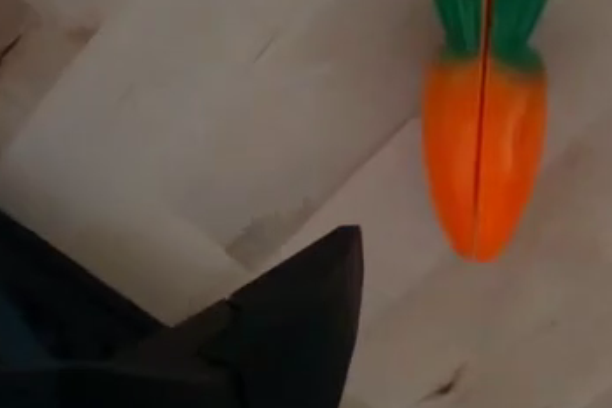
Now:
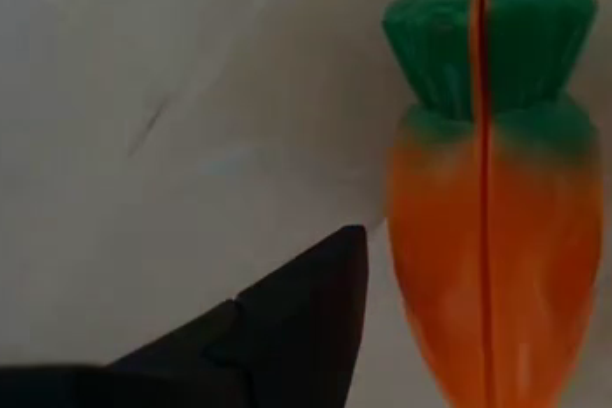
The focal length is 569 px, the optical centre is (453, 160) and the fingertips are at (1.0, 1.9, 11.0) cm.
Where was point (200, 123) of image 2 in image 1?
[296, 51]
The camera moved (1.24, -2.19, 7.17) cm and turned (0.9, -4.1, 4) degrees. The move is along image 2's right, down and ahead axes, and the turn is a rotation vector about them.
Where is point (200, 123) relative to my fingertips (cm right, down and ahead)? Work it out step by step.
Same point in image 1: (296, 51)
Lens distortion: small
Corrected for the turn = (296, 51) rotated by (-0.9, 4.1, -4) degrees = (333, 72)
Shift in x = 333 - 200 = 133 px
Pixels from centre = 333 - 453 = -120 px
Depth = (focal length * move right - pixels from centre * move ahead) / shift = (569 * 1.24 - (-120) * 7.17) / 133 = (705.56 - (-860.4)) / 133 = 1565.96 / 133 = 11.8 cm
Right of the camera = (x - centre x) * depth / focal length = (200 - 453) * 11.8 / 569 = -5.2 cm
Down from the camera = (y - centre y) * depth / focal length = (123 - 160) * 11.8 / 569 = -0.8 cm
Offset = (right, down, depth) - fingertips = (-5.2, -0.8, 11.8) - (1.0, 1.9, 11.0) = (-6.2, -2.7, 0.8) cm
Is that point where the fingertips would close? no
